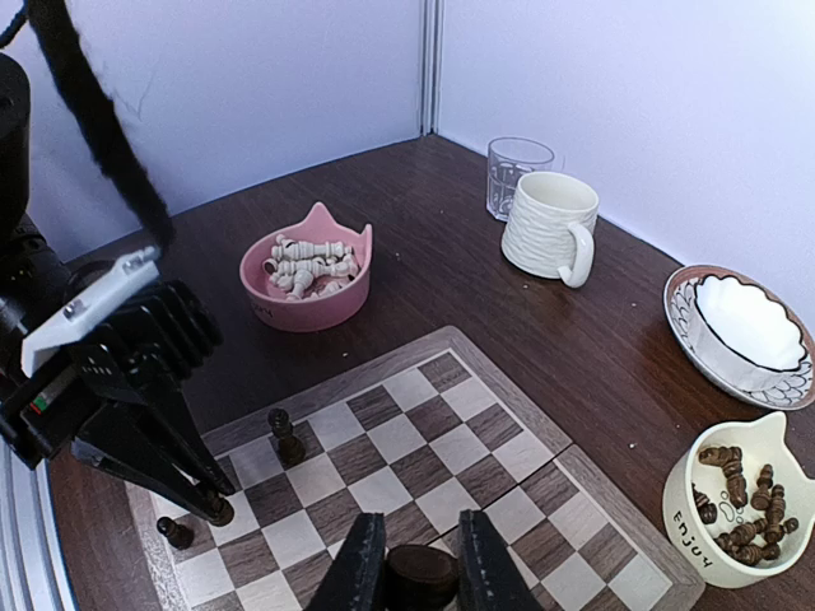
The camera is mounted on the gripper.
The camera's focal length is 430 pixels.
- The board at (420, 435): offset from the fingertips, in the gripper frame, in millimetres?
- 3 millimetres to the right, 109 millimetres down, 161 millimetres forward
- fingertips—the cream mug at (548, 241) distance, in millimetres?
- 375 millimetres
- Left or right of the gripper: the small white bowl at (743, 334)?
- right
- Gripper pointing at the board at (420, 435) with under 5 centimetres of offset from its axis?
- no
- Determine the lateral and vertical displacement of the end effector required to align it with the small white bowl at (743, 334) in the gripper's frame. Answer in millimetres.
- 347 millimetres to the right, 91 millimetres down
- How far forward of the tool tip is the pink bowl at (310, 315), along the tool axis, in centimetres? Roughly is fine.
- 27 centimetres
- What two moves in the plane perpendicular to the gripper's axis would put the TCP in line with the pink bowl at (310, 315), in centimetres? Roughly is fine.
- 9 centimetres to the left, 7 centimetres down
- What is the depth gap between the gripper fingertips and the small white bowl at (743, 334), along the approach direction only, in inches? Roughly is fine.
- 10 inches
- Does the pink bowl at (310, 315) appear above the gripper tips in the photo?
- yes
